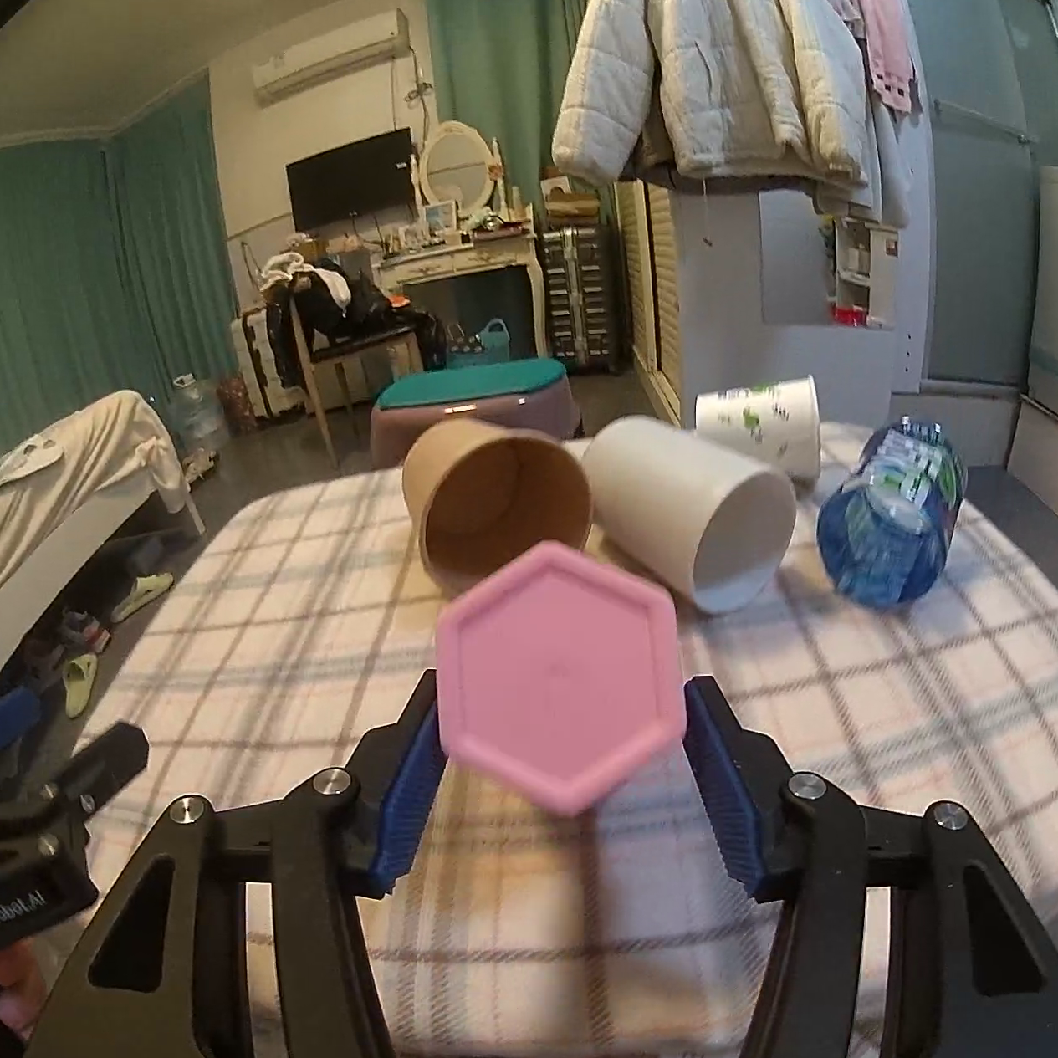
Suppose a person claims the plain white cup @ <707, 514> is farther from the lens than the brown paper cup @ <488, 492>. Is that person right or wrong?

Wrong.

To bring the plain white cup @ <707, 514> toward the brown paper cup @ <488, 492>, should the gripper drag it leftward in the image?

Yes.

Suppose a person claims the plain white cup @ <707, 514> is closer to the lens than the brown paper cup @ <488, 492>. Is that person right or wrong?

Right.

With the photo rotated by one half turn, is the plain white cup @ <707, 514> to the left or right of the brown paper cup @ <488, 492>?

Left.

